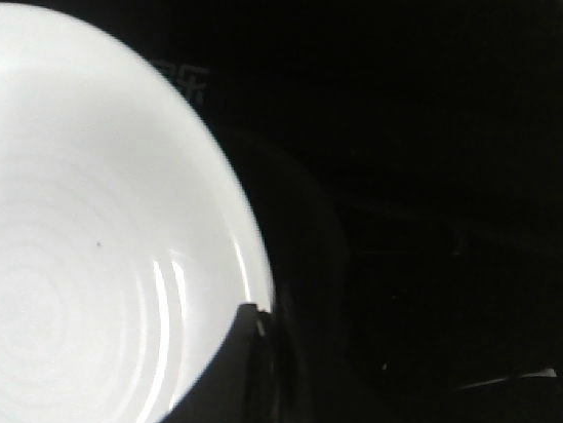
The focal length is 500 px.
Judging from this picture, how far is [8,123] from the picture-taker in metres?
0.154

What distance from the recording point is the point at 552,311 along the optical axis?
6.76 inches

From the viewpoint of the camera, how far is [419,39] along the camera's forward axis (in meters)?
0.186

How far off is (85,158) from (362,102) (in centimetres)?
10.1

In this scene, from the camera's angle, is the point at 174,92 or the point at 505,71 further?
the point at 505,71

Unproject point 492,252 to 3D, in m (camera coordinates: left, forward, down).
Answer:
(-0.072, 0.177, 0.014)

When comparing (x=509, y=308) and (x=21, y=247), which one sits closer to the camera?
(x=21, y=247)

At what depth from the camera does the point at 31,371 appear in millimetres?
153

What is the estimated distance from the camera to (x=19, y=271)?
0.154m

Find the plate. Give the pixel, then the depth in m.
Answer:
(53, 245), 0.153 m

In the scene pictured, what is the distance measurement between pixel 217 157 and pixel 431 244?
89 mm

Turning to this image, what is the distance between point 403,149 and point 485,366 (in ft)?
0.261

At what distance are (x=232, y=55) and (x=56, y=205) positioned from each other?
0.301 feet

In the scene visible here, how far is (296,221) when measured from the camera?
0.193m

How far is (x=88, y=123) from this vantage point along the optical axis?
148 millimetres

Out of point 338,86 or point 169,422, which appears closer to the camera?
point 169,422

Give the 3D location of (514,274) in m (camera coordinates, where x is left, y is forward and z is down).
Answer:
(-0.078, 0.175, 0.021)

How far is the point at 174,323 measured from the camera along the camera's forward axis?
14.6 cm
